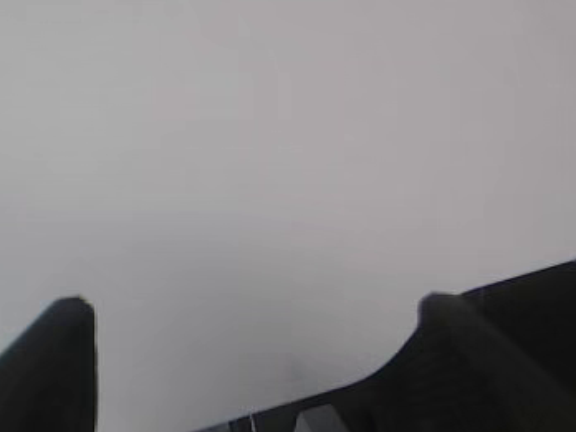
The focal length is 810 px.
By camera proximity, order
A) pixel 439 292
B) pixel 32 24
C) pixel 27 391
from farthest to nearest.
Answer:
pixel 439 292 > pixel 32 24 > pixel 27 391

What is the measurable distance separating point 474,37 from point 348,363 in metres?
0.157

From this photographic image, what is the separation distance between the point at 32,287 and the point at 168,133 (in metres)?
0.088

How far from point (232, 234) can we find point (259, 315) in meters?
0.037

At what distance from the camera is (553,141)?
37.7cm

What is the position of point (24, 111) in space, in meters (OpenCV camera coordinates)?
(-0.115, -0.045, 0.347)

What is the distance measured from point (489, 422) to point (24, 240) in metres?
0.290

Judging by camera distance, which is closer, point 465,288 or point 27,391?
point 27,391

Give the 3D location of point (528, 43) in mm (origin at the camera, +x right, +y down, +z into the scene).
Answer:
(110, -79, 374)

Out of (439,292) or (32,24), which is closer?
(32,24)

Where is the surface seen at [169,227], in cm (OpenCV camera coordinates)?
(-5.2, 0.5, 35.6)

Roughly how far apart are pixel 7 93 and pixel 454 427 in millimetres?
292

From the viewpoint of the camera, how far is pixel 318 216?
1.196 feet

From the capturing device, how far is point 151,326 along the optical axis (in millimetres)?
357

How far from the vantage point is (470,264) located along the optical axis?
374mm

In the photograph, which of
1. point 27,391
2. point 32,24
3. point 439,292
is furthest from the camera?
point 439,292

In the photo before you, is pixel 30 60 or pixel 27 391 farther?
pixel 30 60

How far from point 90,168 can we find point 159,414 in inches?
4.35

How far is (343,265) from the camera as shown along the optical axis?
1.204ft

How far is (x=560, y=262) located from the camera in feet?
1.244

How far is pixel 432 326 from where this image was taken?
110 mm

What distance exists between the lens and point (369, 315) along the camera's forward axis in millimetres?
369

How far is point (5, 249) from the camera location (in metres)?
0.347
